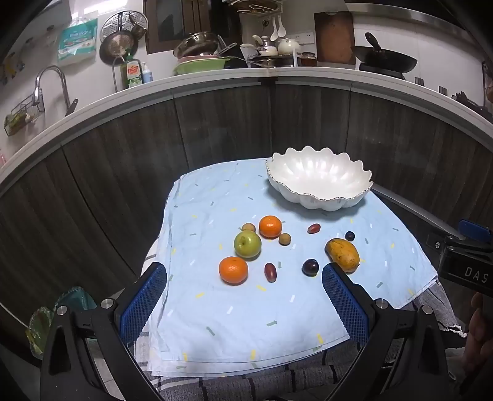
Which of the soap bottle located at (132, 72) or the yellow mango would a ball rolled straight from the camera at constant speed hit first, if aimed at each in turn?
the yellow mango
Is it wrong to say that the green apple sits left of the yellow mango from the camera's point of view?
no
With scissors working up from the picture's bottom, which of the soap bottle located at (132, 72) or the yellow mango do they reach first?
the yellow mango
Which of the yellow mango or the soap bottle located at (132, 72) would a ball rolled straight from the camera at constant speed hit first, if aimed at each in turn?
the yellow mango
Excluding the object nearer the right edge of the view, which one remains, the green apple or the soap bottle located at (132, 72)?
the soap bottle
Should a centred tool travel towards or away from the right side of the frame to grab the yellow mango?
towards
